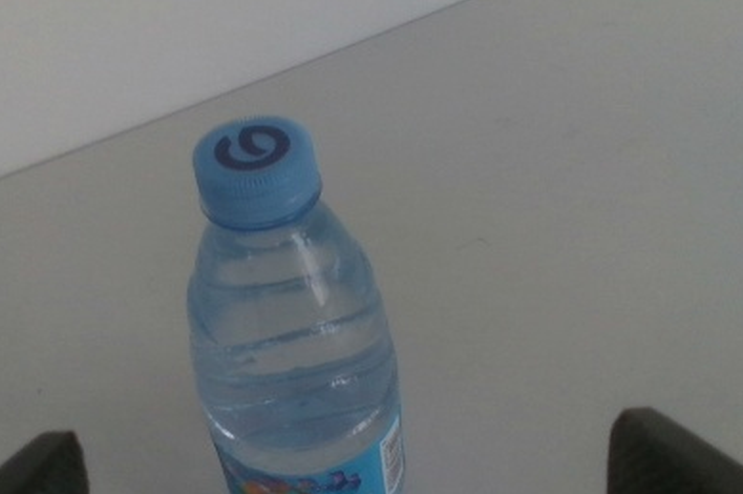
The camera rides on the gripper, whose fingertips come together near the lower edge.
Does the hand's line of travel pass the bottle at (x=297, y=357) at a distance of 2.9 cm or less? True or false? False
What is the remaining forward travel for the fingers to reach the bottle at (x=297, y=357)? (in cm) Roughly is fine. Number only. 13
